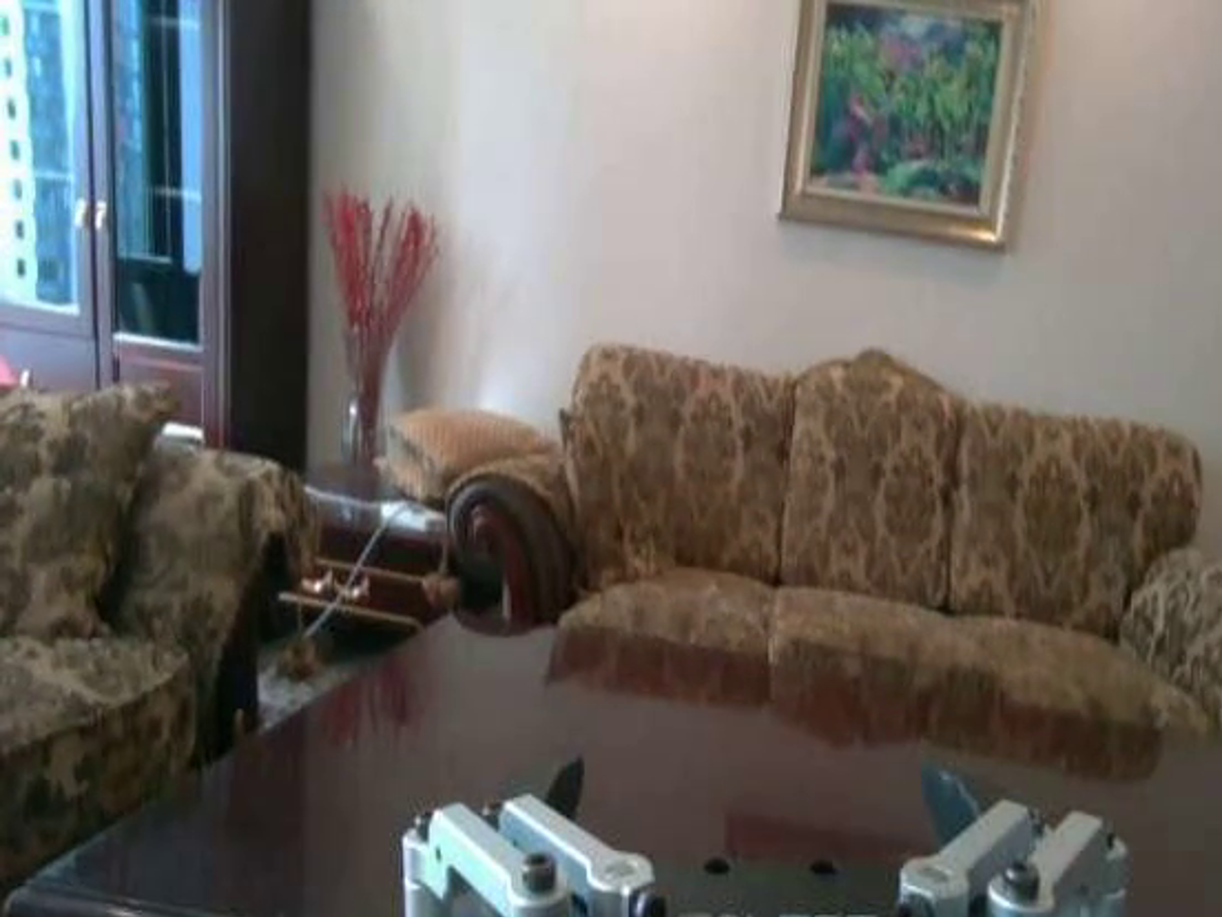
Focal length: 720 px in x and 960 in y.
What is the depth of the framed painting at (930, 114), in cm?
248.4
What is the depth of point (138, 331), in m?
2.468
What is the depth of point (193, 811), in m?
0.722
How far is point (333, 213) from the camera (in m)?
2.521
